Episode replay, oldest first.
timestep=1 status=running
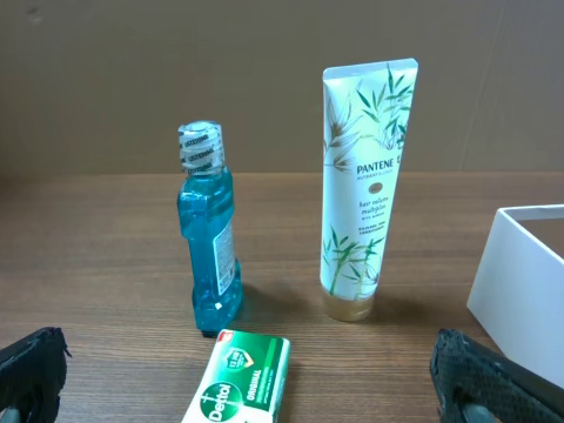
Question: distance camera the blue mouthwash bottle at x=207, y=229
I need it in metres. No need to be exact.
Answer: 0.27 meters

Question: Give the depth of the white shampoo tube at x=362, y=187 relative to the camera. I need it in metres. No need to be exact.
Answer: 0.28 meters

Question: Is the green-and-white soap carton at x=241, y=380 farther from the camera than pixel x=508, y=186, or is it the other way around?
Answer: pixel x=508, y=186

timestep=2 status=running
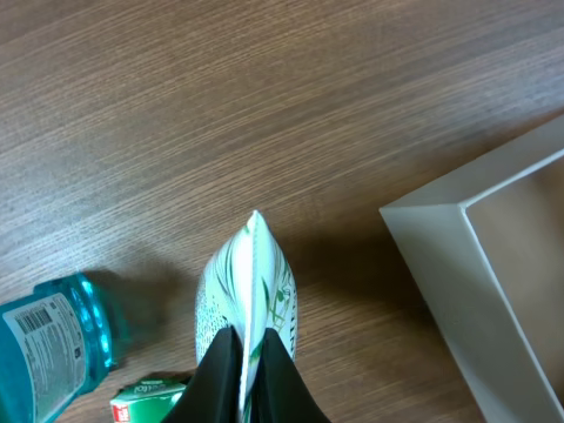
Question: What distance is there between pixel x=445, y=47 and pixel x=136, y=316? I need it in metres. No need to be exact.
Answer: 0.29 meters

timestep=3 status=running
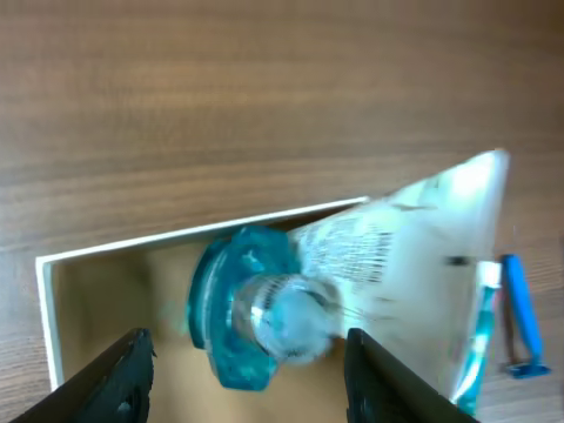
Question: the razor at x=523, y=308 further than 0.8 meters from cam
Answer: no

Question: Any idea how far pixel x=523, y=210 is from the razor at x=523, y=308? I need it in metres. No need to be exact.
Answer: 0.10 meters

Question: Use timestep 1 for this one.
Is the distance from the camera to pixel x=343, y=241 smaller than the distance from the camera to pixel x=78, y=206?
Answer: yes

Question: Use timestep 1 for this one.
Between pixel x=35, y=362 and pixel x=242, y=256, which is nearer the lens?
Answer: pixel x=35, y=362

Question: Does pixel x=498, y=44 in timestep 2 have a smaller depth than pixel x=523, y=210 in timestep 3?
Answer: yes

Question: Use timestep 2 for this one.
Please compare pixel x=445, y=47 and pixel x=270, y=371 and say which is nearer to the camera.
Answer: pixel x=270, y=371

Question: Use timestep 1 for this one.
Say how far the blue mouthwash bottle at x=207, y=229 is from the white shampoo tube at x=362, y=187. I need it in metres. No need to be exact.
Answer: 0.12 meters

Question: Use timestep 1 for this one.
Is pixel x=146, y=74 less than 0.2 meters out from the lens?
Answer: no

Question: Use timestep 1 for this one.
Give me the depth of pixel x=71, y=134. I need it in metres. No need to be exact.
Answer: 0.60 meters

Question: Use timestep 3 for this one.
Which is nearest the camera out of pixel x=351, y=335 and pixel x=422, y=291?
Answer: pixel x=351, y=335

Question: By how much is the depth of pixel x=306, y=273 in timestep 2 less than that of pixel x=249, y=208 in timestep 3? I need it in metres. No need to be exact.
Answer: 0.05 meters

